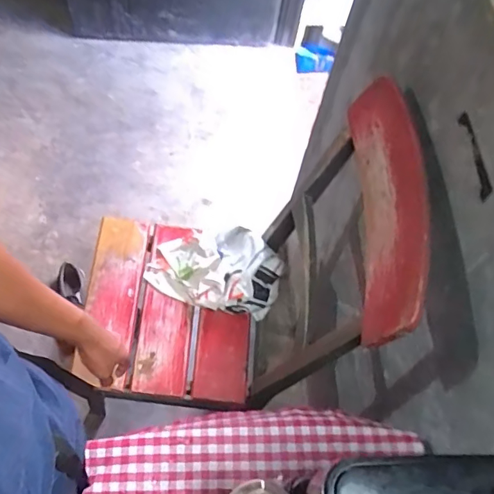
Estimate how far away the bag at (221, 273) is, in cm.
105.5
